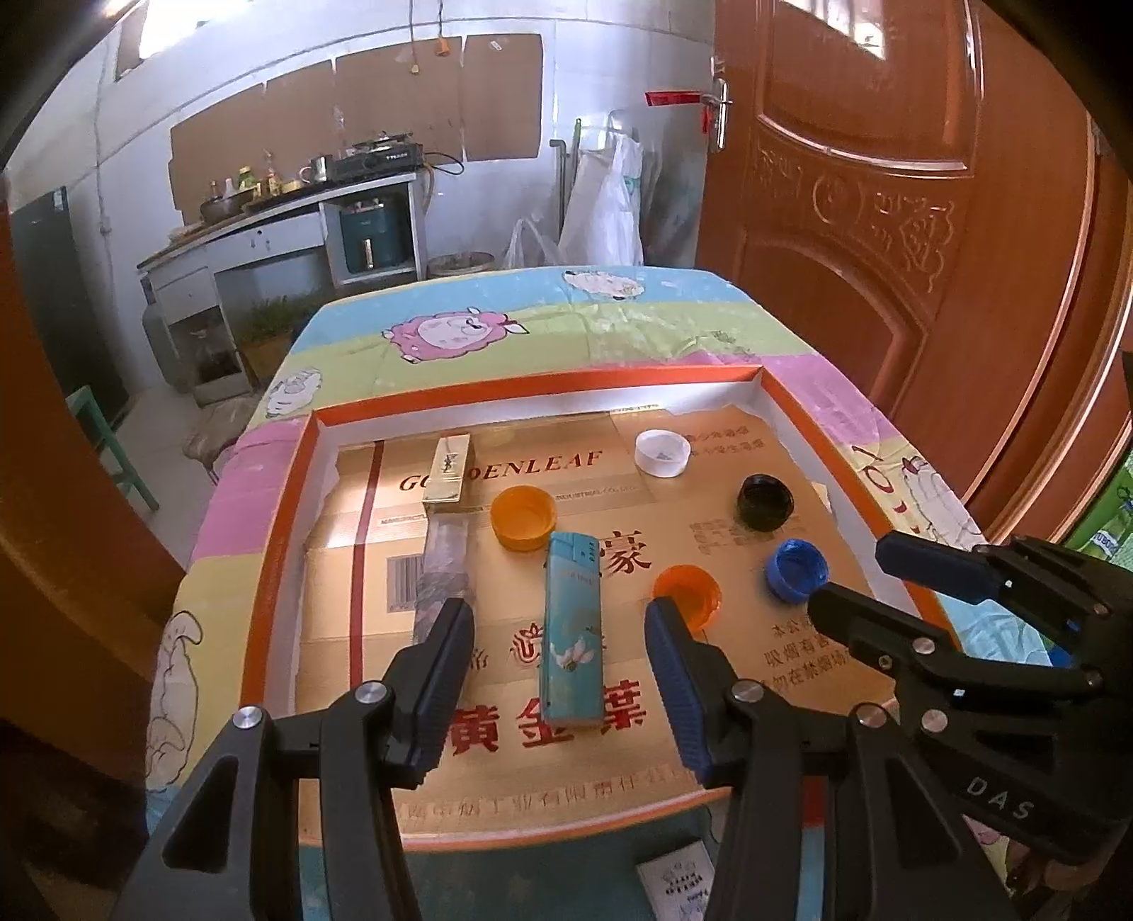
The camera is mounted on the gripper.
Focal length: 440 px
Let me check the distance from the shallow orange-rimmed cardboard tray at (280, 560) to the orange cap at (685, 589).
18.5 centimetres
Would the long teal flower-printed lighter go between two walls 3.9 centimetres apart?
yep
What's the camera depth reading for the shallow orange-rimmed cardboard tray?
17.1 centimetres
